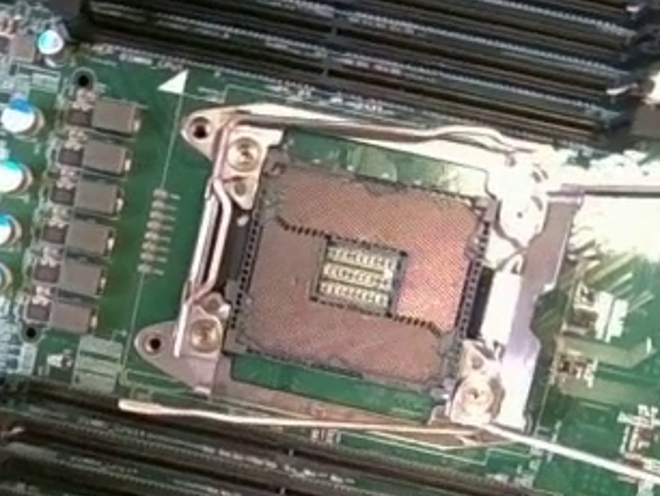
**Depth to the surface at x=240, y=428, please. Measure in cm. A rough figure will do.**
21 cm, roughly.

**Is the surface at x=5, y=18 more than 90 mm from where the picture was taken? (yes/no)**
yes

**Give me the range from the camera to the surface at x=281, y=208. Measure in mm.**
Roughly 219 mm from the viewpoint.

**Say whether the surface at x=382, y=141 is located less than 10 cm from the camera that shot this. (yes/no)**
no

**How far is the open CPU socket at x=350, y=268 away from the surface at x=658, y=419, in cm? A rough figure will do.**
About 9 cm, straight-line.

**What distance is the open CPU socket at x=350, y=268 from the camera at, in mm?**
220 mm or so.

